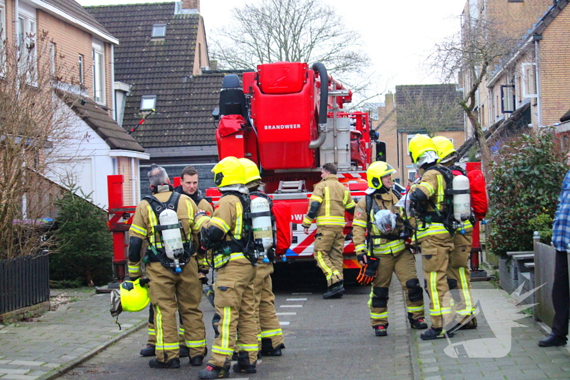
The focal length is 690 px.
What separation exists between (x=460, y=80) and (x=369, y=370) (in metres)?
22.8

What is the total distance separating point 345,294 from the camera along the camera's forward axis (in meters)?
10.8

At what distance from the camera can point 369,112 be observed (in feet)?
44.2

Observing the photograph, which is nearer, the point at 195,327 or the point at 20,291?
the point at 195,327

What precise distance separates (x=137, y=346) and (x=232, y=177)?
2.57 m

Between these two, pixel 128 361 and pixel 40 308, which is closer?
pixel 128 361

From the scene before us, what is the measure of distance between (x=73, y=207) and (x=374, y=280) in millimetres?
6147

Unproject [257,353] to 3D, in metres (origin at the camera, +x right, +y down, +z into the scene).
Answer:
(-0.25, 1.49, 6.26)

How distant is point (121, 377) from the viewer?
6.21 meters

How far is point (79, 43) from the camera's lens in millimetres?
19234

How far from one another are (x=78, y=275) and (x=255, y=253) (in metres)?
6.48

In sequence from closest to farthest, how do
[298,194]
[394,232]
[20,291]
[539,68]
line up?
1. [394,232]
2. [20,291]
3. [298,194]
4. [539,68]

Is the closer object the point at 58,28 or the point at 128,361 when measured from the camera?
the point at 128,361

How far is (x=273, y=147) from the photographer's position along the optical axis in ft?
33.8

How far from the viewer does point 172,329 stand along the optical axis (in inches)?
251

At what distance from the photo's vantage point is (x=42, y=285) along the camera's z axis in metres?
9.25

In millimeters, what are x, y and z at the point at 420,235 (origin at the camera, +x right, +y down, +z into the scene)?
(1359, 458, 6887)

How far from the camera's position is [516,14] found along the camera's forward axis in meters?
31.2

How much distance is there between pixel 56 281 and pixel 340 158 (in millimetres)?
5198

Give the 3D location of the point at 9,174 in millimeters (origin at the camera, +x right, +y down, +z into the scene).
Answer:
(-3610, -197, 9008)

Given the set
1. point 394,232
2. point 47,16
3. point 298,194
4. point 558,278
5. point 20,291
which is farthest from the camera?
point 47,16

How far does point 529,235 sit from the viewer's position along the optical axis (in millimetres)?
8875

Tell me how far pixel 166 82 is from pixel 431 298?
1948 centimetres
